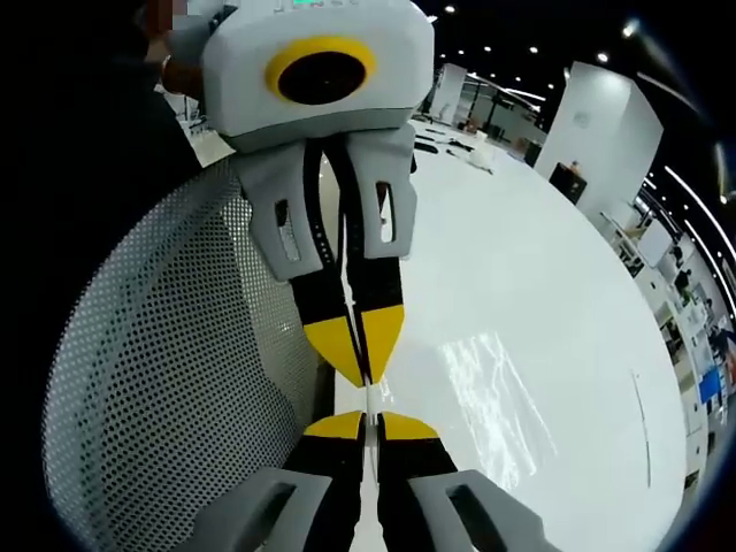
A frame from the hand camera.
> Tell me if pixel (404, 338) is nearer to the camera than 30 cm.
yes
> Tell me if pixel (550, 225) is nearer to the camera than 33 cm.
no
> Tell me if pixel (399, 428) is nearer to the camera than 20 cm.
yes
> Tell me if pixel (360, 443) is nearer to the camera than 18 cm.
yes
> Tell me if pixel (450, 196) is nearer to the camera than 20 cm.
no
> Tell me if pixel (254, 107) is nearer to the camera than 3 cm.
no
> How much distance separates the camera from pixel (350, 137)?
8.9 cm
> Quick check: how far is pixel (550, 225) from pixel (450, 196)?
36.2 cm
